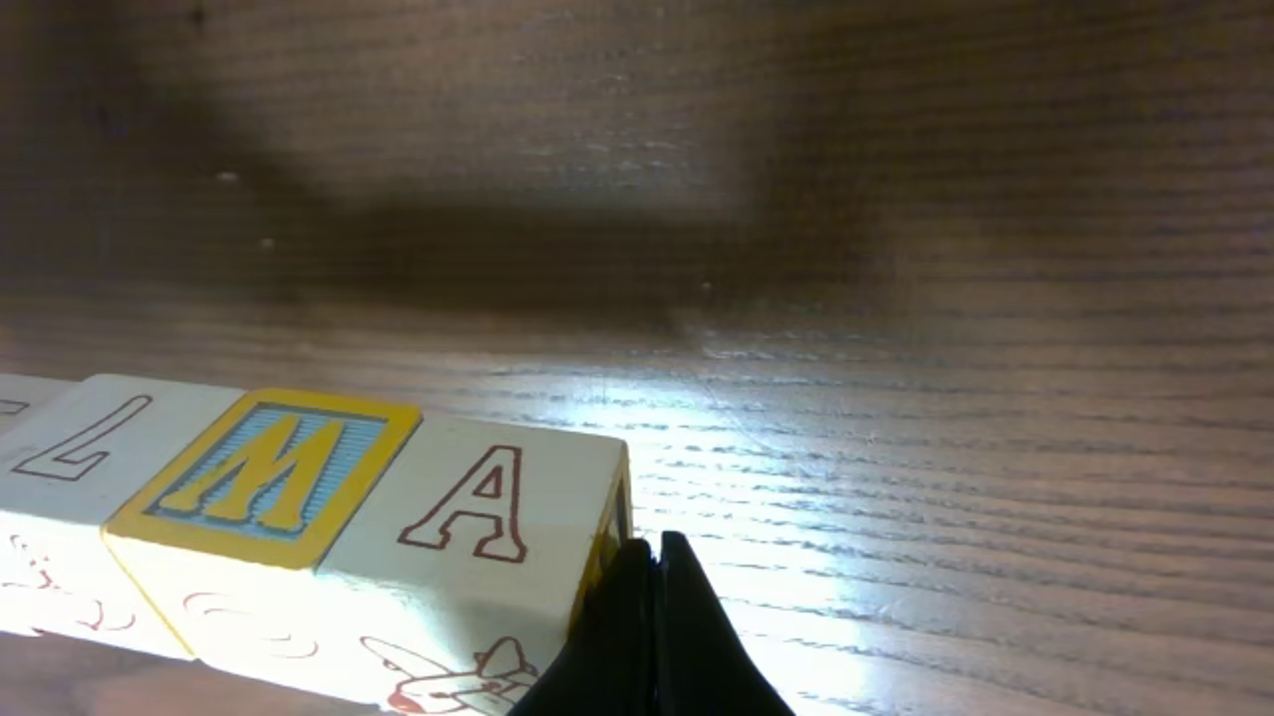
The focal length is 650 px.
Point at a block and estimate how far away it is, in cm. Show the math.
Position in the image: (104, 436)
Opposite edges: (84, 636), (127, 379)
Size in pixels = √((127 - 84)² + (636 - 379)²) = 261 px
Actual size ≈ 4.1 cm
Distance from the camera = focal length × actual size / size in pixels = 650 × 4.1 / 261 = 10.2 cm
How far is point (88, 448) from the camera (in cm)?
9.9
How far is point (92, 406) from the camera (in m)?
0.108
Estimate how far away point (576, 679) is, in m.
0.058
